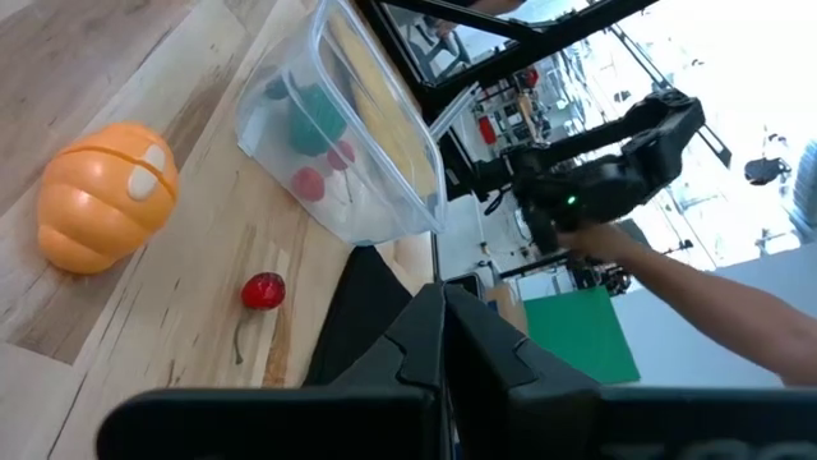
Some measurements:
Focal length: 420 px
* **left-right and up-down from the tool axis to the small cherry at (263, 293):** left by 91 mm; down by 52 mm
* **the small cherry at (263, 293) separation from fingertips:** 148 mm
